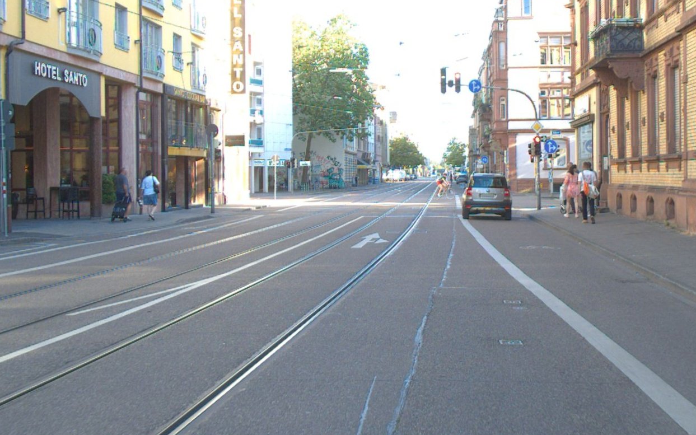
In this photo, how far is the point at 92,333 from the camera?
34.8 feet

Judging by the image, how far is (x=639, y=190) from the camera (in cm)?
2646

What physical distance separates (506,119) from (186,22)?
36846 millimetres

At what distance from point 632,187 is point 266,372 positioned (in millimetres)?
21517

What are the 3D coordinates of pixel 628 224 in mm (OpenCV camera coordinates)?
(7154, 173, 22609)

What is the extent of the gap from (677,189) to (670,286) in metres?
10.1

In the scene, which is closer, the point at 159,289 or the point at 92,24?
the point at 159,289

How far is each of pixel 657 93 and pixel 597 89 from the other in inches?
308

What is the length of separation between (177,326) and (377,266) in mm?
6271

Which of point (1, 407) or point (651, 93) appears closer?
point (1, 407)

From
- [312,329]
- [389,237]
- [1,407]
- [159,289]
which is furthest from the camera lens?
[389,237]

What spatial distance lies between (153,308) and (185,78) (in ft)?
104

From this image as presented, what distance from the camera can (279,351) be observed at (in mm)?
8986

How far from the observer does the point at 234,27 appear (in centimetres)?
4998

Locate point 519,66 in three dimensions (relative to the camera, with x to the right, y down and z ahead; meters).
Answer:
(13.86, -11.60, 71.67)

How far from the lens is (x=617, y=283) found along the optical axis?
13.3 m

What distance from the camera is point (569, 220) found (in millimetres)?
26067

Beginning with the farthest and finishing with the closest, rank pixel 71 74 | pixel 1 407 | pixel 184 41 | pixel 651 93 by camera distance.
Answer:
1. pixel 184 41
2. pixel 71 74
3. pixel 651 93
4. pixel 1 407

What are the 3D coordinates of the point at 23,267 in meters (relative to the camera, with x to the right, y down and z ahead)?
(-6.68, 0.97, 19.46)

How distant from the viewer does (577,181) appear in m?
29.8

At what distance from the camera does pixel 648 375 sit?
728 cm

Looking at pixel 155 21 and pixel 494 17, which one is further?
pixel 494 17

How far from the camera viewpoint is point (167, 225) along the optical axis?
32512mm
